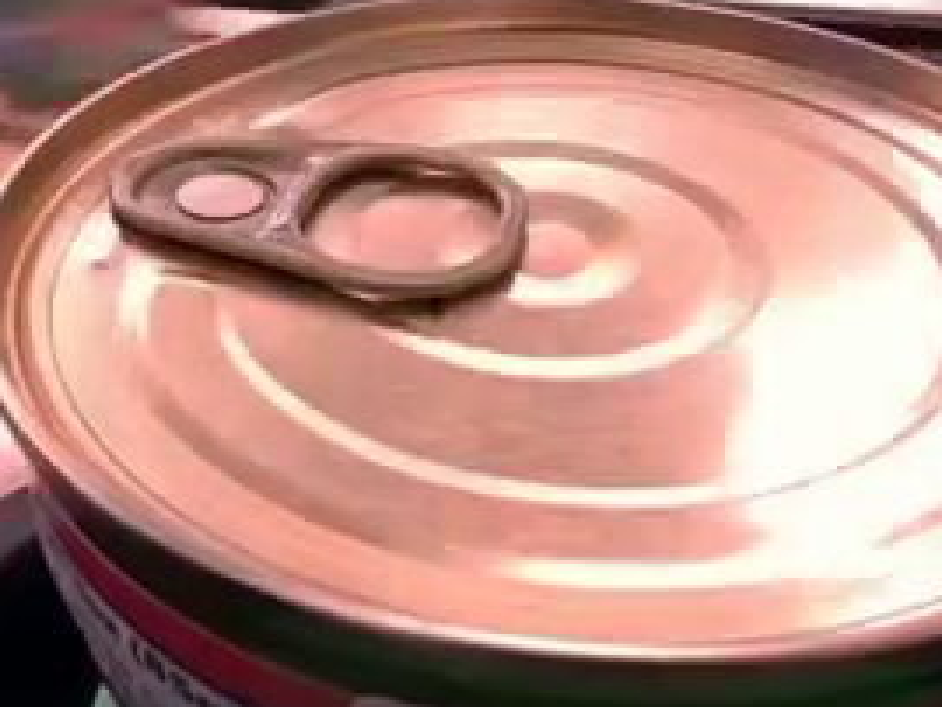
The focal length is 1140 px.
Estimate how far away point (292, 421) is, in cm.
7.5
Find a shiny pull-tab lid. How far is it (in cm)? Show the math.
Pixel: (222, 194)
Opposite edges: (112, 206), (525, 230)
Size in the image = √((525 - 112)² + (230 - 206)²) = 414 px
Real size ≈ 3.2 cm
Distance = focal length · real size / size in the image = 1140 · 3.2 / 414 = 8.8 cm
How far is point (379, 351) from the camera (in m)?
0.08
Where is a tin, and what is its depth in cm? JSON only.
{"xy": [611, 369], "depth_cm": 8.1}
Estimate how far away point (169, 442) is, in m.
0.07
